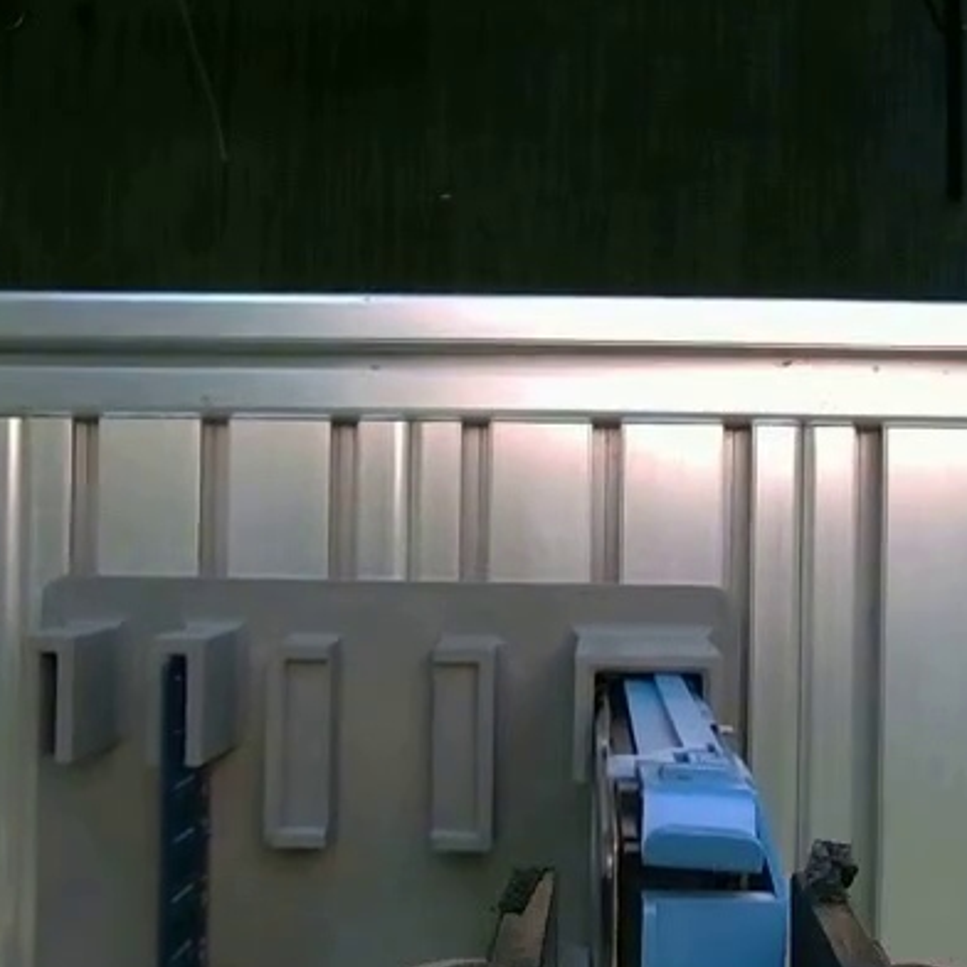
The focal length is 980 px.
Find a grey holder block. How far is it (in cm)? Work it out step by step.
Location: (462, 667)
Endpoints: (464, 637), (464, 852)
Size in the image = 852 − 637 = 215 px
True size ≈ 6.1 cm
Distance from the camera = focal length × true size / size in the image = 980 × 6.1 / 215 = 27.8 cm
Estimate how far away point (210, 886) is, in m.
0.285
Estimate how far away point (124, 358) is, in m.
0.294
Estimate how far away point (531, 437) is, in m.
0.295
